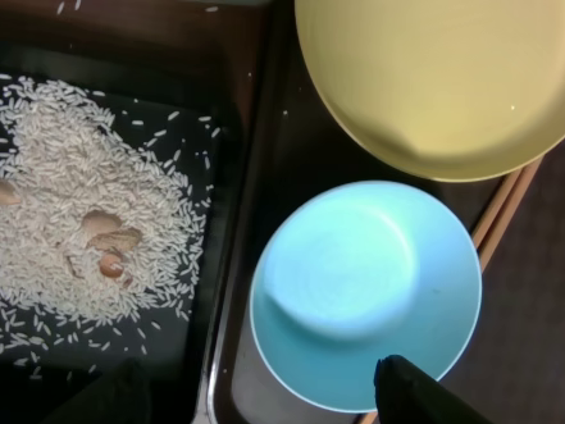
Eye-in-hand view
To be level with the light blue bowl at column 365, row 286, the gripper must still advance 13.8 cm.
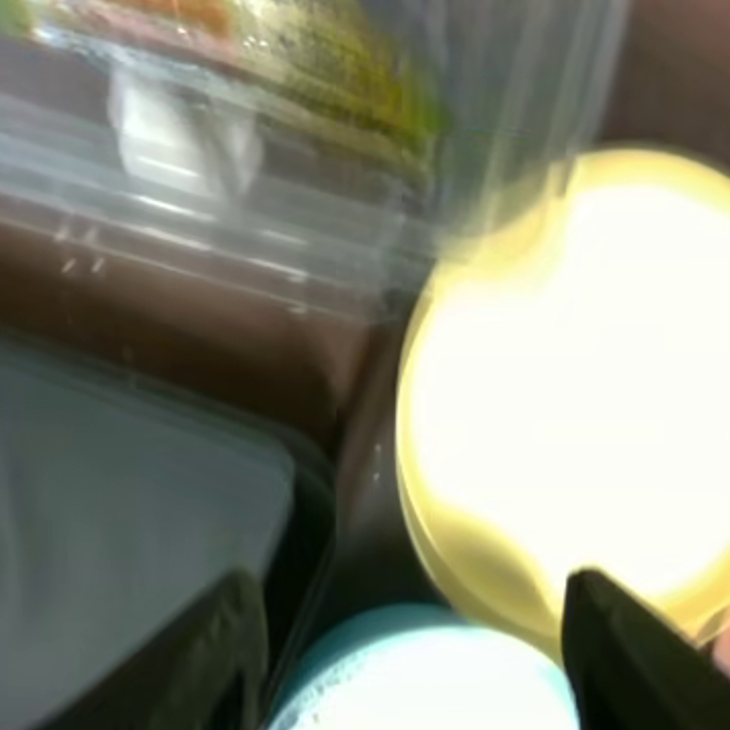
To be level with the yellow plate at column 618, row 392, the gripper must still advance 16.5 cm.
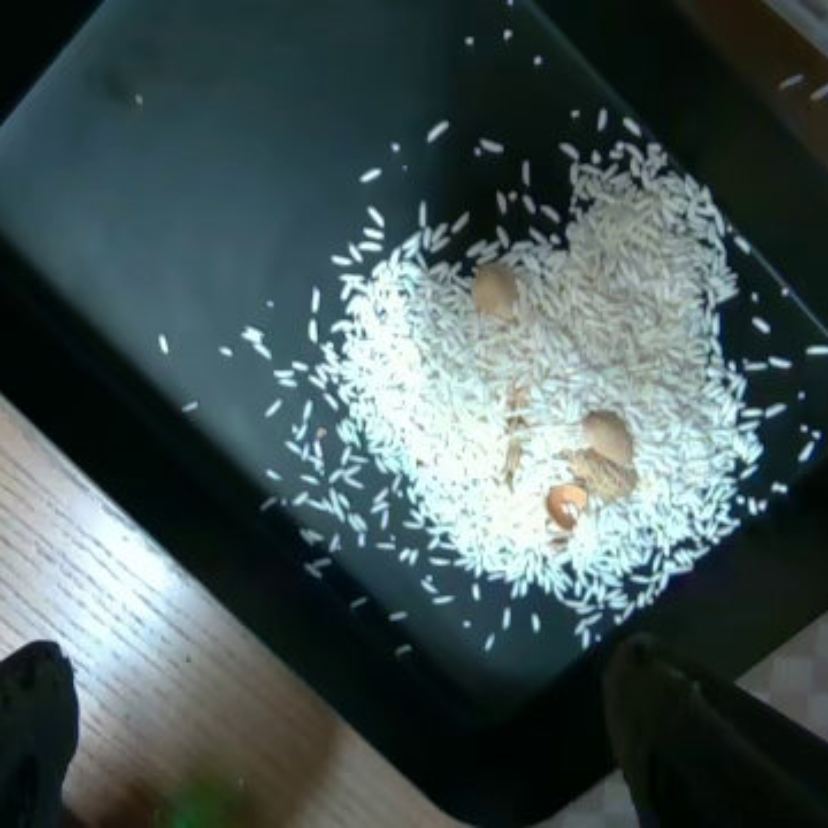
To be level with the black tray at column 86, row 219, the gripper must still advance 16.1 cm.
